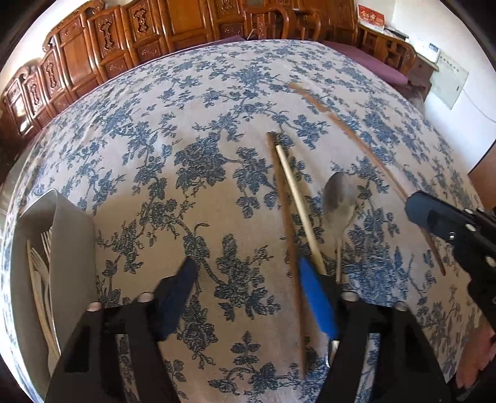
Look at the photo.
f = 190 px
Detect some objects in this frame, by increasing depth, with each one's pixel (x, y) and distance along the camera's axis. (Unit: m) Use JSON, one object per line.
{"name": "light wooden chopstick", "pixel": [317, 256], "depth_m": 0.122}
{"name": "metal spoon", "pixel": [340, 196], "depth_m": 0.145}
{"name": "brown wooden chopstick", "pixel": [281, 186], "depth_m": 0.152}

